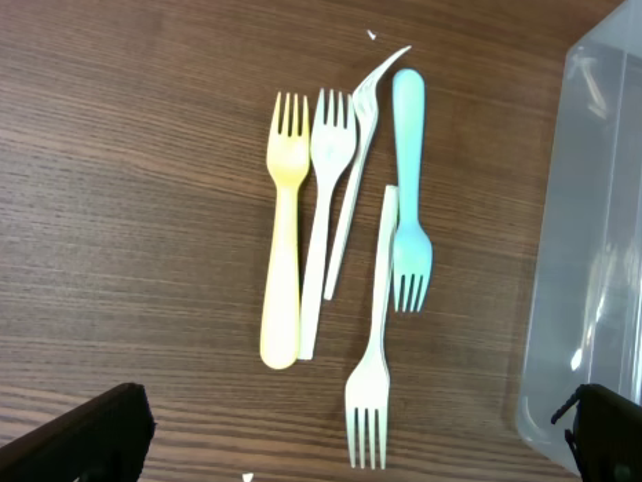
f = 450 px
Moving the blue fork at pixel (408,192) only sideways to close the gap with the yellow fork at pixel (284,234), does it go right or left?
Left.

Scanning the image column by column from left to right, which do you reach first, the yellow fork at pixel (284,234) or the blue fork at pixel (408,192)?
The yellow fork.

